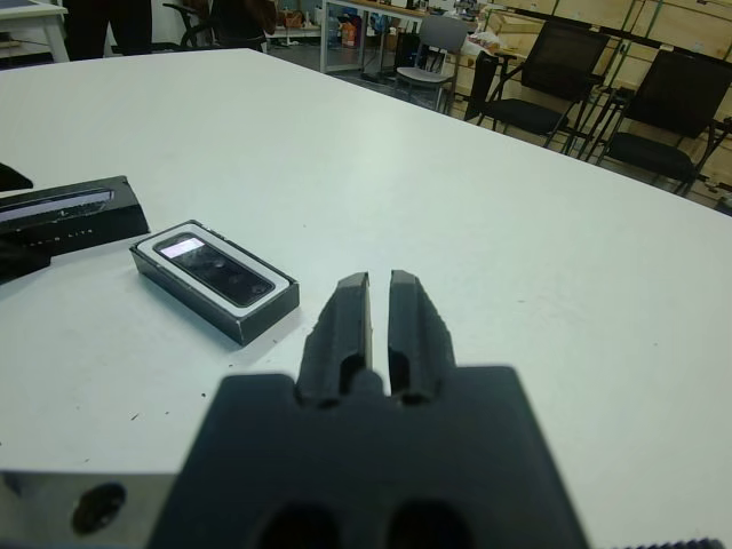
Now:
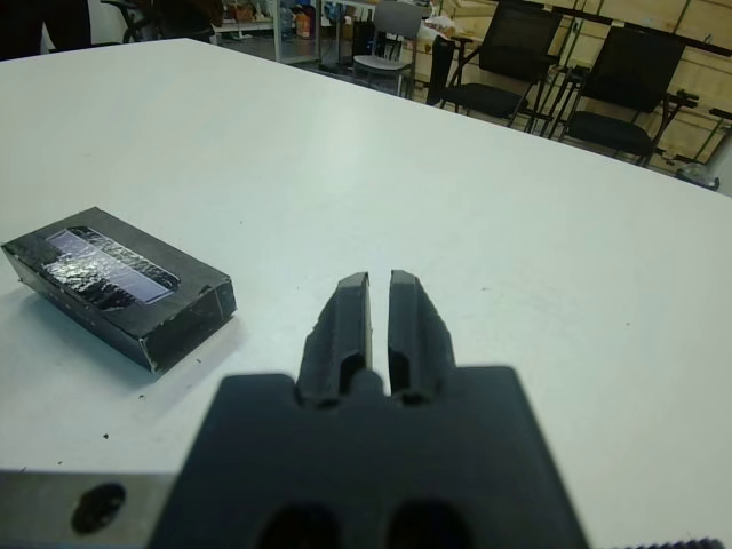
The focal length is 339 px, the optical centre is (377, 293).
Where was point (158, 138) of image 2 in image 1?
[230, 145]
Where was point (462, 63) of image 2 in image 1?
[504, 79]
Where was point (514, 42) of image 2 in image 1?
[558, 61]
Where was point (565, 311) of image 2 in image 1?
[595, 329]
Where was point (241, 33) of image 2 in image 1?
[289, 40]
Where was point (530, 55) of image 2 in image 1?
[573, 74]
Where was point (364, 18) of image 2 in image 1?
[409, 30]
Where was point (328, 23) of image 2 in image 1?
[373, 33]
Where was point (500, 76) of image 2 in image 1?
[541, 93]
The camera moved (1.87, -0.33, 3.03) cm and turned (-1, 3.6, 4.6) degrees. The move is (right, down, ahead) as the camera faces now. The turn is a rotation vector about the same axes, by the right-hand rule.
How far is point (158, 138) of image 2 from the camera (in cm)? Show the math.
In image 1: (230, 145)
Lens distortion: small
With the camera's turn undone = (230, 145) rotated by (1, -3.6, -4.6) degrees = (190, 147)
Disparity in x = 190 - 158 = 32 px
Pixels from centre = 190 - 377 = -187 px
Depth = (focal length × move right - pixels from centre × move ahead) / disparity = (339 × 1.87 - (-187) × 3.03) / 32 = (633.93 - (-566.61)) / 32 = 1200.54 / 32 = 37.5 cm
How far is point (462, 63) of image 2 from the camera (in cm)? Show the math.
In image 1: (504, 79)
Lens distortion: small
With the camera's turn undone = (504, 79) rotated by (1, -3.6, -4.6) degrees = (464, 66)
Disparity in y = 66 - 63 = 3 px, too small to triangulate
Depth by eye ≈ 217.3 cm
